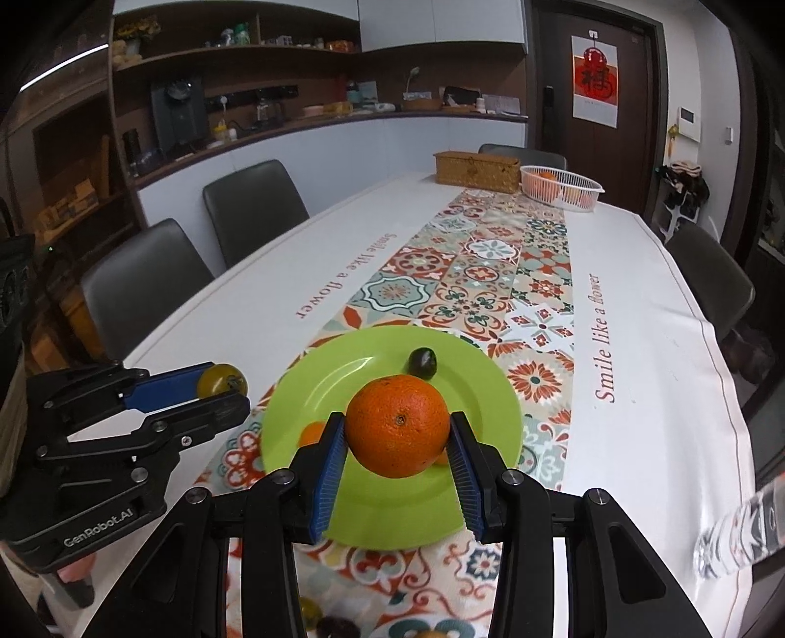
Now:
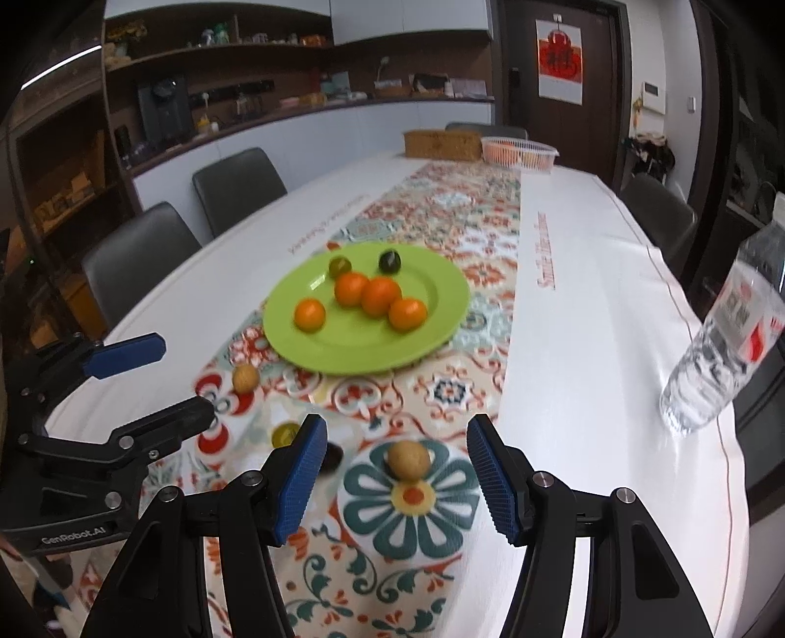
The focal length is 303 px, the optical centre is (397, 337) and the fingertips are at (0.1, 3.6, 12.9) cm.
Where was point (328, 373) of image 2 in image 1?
[343, 544]
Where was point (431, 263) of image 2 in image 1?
[473, 364]
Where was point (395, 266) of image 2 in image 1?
[430, 368]
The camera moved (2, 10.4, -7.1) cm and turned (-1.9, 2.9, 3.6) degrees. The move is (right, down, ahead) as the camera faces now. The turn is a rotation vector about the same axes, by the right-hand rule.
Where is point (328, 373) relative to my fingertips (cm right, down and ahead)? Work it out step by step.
In image 1: (343, 544)
Lens distortion: too large to triangulate
Estimated depth ≈ 23.8 cm
Right of the camera = (x − centre x) × depth ÷ focal length = (328 − 397) × 23.8 ÷ 303 = -5.4 cm
Down from the camera = (y − centre y) × depth ÷ focal length = (373 − 337) × 23.8 ÷ 303 = 2.8 cm
From the fingertips = (right, down, depth) − fingertips = (-5.4, 2.8, 23.8) − (0.1, 3.6, 12.9) = (-5.5, -0.8, 10.9) cm
Between the fingers? no
